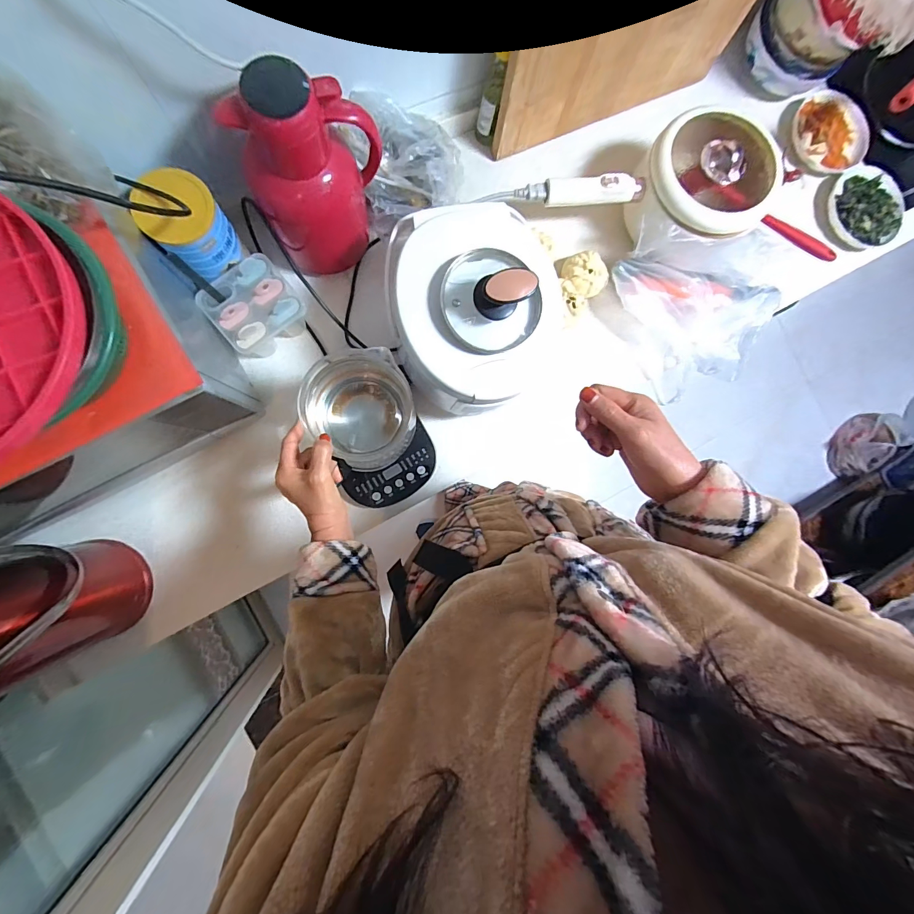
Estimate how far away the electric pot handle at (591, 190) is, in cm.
67.4
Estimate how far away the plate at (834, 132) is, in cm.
79.8
